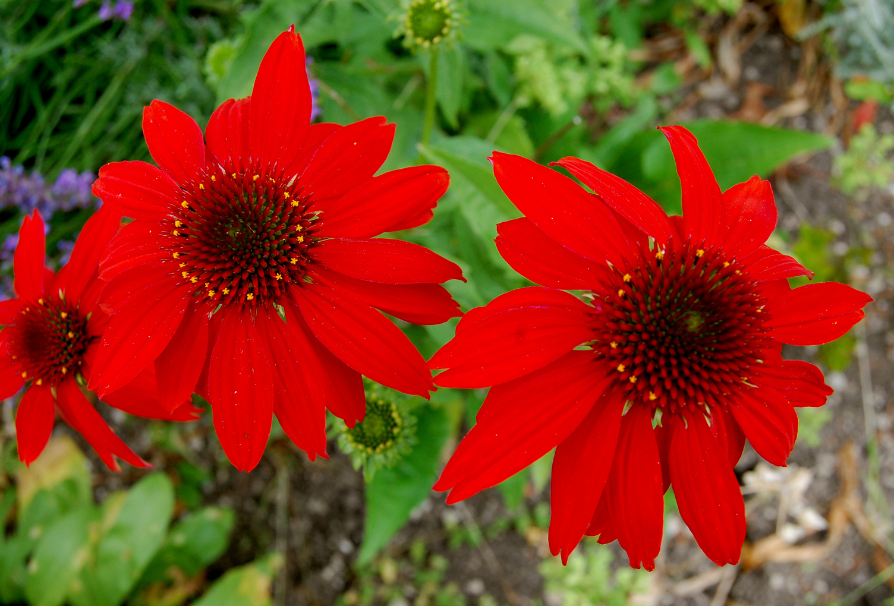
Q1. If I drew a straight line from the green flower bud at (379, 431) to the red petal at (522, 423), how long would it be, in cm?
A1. Roughly 5.0 cm.

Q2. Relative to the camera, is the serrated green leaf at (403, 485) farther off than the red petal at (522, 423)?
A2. Yes.

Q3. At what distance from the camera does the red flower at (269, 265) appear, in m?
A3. Roughly 0.178 m.

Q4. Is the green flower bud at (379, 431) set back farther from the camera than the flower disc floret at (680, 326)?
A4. Yes.

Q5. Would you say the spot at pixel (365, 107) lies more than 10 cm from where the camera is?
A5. Yes.

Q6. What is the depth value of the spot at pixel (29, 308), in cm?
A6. Roughly 19.9 cm.

